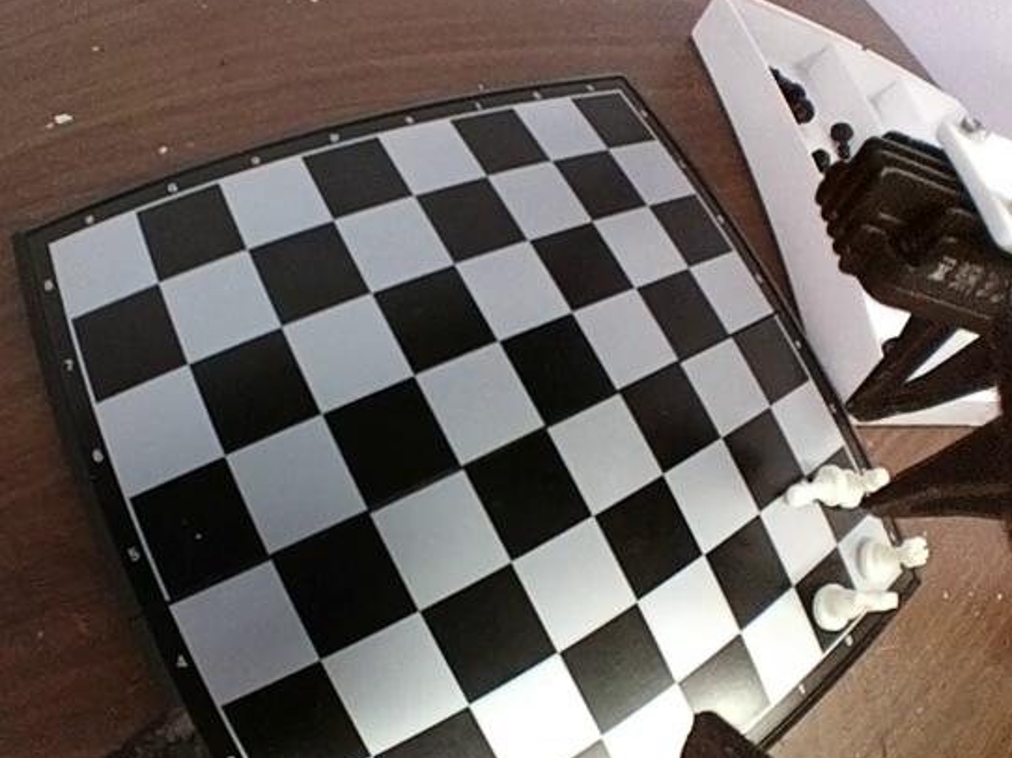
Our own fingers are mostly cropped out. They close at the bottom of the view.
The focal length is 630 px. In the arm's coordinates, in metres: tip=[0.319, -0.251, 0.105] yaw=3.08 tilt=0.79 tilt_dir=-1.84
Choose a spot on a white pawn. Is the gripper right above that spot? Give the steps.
White pawn: pixel (839, 605)
Where the gripper would land: (385, 706)
Gap right in the picture ≈ 0.164 m
Gap up in the picture ≈ 0.022 m
Picture right, in the arm's axes = (cos(yaw), sin(yaw)) = (cos(3.08), sin(3.08)) = (-0.998, 0.062)
Picture up, in the arm's axes = (-sin(yaw), cos(yaw)) = (-0.062, -0.998)
Move = gap right · picture right + gap up · picture up = 0.164 · (-0.998, 0.062) + 0.022 · (-0.062, -0.998) = (-0.165, -0.012) m
New position = tip + move = (0.319, -0.251) + (-0.165, -0.012) = (0.154, -0.263) m
Distance to move = √((-0.165)² + (-0.012)²) = 0.165 m
Lined up (within 0.02 m)? 0.165 ≥ 0.02, so no
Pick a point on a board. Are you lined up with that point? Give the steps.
Board: pixel (437, 394)
Where the gripper would land: (385, 706)
Gap right in the picture ≈ 0.013 m
Gap up in the picture ≈ 0.094 m
Picture right, in the arm's axes = (cos(yaw), sin(yaw)) = (cos(3.08), sin(3.08)) = (-0.998, 0.062)
Picture up, in the arm's axes = (-sin(yaw), cos(yaw)) = (-0.062, -0.998)
Move = gap right · picture right + gap up · picture up = 0.013 · (-0.998, 0.062) + 0.094 · (-0.062, -0.998) = (-0.019, -0.093) m
New position = tip + move = (0.319, -0.251) + (-0.019, -0.093) = (0.300, -0.344) m
Distance to move = √((-0.019)² + (-0.093)²) = 0.095 m
Lined up (within 0.02 m)? 0.095 ≥ 0.02, so no
